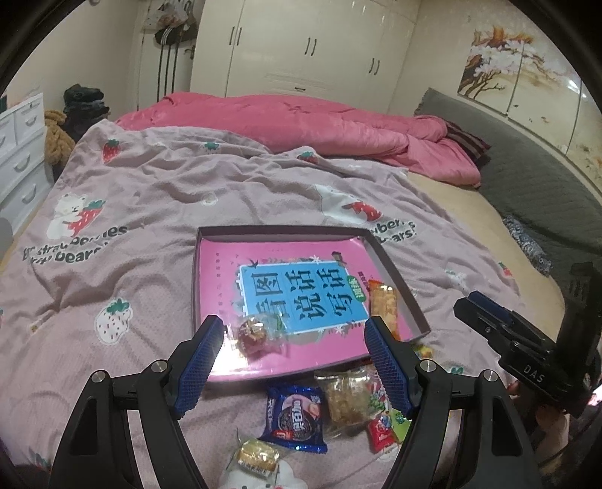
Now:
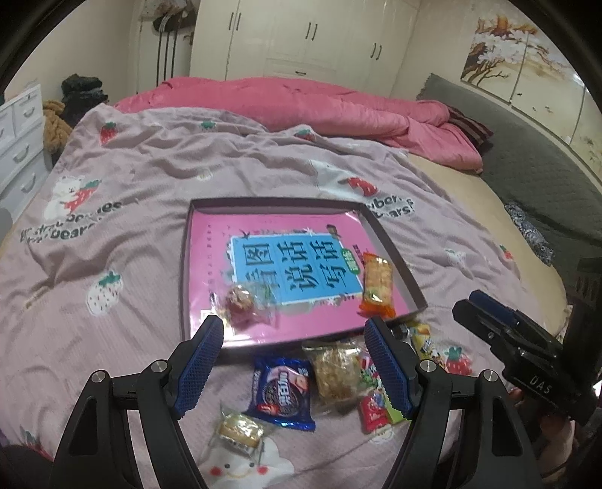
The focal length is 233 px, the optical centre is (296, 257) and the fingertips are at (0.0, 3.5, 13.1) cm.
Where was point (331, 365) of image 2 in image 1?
[342, 393]
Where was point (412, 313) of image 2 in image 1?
[416, 338]
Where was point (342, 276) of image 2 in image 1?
[349, 304]
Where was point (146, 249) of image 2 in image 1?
[155, 278]
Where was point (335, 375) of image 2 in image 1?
[346, 402]
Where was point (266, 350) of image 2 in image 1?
[279, 379]
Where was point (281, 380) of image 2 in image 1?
[295, 408]
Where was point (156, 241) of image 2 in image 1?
[165, 270]
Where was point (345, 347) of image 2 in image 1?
[355, 376]
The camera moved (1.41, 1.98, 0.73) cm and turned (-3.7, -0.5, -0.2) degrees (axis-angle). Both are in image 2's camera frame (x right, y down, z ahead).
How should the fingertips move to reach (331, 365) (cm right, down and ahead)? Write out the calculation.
Same point in image 1: (342, 393)
Lens distortion: too large to triangulate
Depth by eye ≈ 19.1 cm
Right of the camera ≈ 3.1 cm
Down from the camera ≈ 9.6 cm
From the fingertips = (right, down, depth) − fingertips = (3.1, 9.6, 19.1) − (0.0, 3.5, 13.1) = (3.1, 6.1, 6.0) cm
If I closed now, would that point be between the fingertips? no
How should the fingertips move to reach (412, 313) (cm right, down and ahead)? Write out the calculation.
Same point in image 1: (416, 338)
Lens distortion: too large to triangulate
Depth by eye ≈ 26.6 cm
Right of the camera ≈ 15.0 cm
Down from the camera ≈ 7.1 cm
From the fingertips = (right, down, depth) − fingertips = (15.0, 7.1, 26.6) − (0.0, 3.5, 13.1) = (15.0, 3.6, 13.5) cm
If I closed now, would that point be between the fingertips? no
